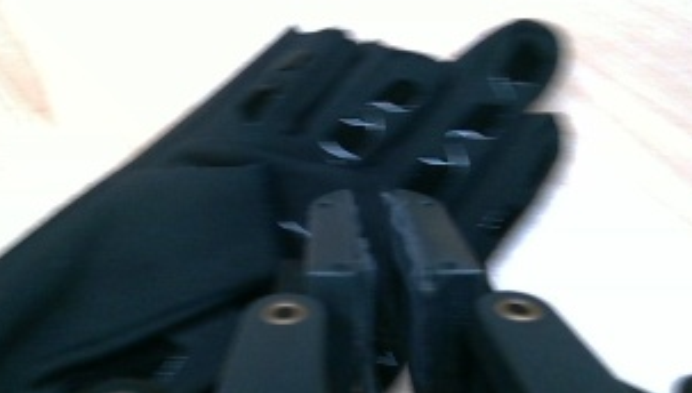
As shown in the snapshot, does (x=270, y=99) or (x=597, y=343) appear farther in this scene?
(x=270, y=99)

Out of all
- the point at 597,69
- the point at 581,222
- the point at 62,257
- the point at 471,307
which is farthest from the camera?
the point at 597,69

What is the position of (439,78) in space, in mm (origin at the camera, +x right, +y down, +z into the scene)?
(27, -34, 143)

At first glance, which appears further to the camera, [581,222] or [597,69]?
[597,69]

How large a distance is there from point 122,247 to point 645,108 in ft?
0.51

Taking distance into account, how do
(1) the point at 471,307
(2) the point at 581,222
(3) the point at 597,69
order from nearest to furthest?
(1) the point at 471,307, (2) the point at 581,222, (3) the point at 597,69

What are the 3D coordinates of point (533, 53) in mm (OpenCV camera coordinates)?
(58, -44, 154)

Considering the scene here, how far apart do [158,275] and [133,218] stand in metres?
0.02

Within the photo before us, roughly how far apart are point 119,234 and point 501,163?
0.332ft

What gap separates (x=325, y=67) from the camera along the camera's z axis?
15.1 cm

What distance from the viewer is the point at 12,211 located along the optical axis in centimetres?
14.4

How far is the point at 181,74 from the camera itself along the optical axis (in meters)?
0.17

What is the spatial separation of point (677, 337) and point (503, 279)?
0.140ft

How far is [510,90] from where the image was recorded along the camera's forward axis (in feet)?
0.49

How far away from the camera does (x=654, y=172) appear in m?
0.14

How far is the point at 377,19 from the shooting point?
0.575ft

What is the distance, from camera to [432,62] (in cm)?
14.8

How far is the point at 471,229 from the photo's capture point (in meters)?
0.12

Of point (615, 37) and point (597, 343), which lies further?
point (615, 37)

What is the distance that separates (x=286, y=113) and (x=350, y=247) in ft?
0.22

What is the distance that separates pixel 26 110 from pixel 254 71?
0.254 feet

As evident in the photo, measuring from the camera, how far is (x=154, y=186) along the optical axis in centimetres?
12.5

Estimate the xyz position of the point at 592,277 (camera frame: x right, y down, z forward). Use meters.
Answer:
(0.064, 0.021, 0.131)
